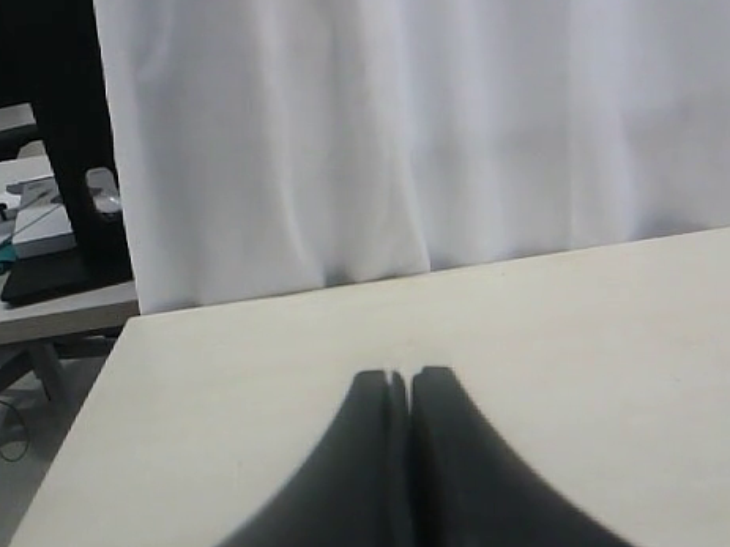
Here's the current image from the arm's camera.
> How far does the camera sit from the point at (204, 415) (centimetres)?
54.0 cm.
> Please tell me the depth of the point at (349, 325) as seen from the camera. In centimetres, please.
62.9 cm.
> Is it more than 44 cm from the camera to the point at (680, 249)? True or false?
True.
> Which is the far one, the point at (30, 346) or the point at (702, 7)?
The point at (30, 346).
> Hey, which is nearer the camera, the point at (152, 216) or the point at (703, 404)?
The point at (703, 404).
